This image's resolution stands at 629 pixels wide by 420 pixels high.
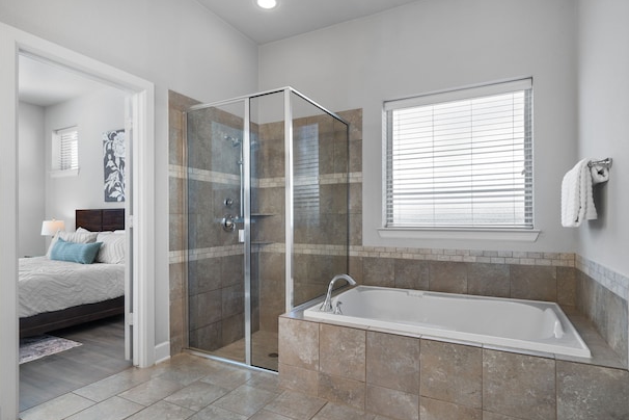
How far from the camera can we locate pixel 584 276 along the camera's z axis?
2.28 metres

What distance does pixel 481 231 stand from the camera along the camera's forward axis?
9.23 feet

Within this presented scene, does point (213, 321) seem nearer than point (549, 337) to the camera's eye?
No

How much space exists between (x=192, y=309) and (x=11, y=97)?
1787mm

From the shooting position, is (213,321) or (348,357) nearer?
(348,357)

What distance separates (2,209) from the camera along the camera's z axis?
6.21 ft

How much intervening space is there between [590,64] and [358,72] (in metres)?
1.68

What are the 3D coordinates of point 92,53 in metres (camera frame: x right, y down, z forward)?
(-1.35, -0.95, 2.31)

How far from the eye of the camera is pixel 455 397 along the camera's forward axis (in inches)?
73.1

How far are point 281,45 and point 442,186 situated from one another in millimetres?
2079

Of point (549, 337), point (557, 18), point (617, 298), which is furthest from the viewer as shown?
point (557, 18)

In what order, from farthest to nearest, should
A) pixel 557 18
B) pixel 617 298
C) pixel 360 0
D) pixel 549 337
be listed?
pixel 360 0, pixel 557 18, pixel 549 337, pixel 617 298

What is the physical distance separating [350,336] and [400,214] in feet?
4.42

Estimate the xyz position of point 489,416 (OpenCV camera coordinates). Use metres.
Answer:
(0.83, 0.97, 1.78)

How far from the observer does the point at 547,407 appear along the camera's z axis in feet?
5.51

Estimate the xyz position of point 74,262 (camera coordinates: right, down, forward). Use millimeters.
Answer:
(-2691, 588, 4232)

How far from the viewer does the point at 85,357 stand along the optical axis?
288 centimetres

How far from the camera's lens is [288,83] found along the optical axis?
3.70 m

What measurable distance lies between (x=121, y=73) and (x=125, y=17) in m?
0.38

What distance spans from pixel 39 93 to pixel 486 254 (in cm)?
598

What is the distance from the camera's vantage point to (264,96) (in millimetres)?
2707

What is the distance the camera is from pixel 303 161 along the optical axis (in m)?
2.81

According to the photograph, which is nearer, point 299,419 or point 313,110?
point 299,419
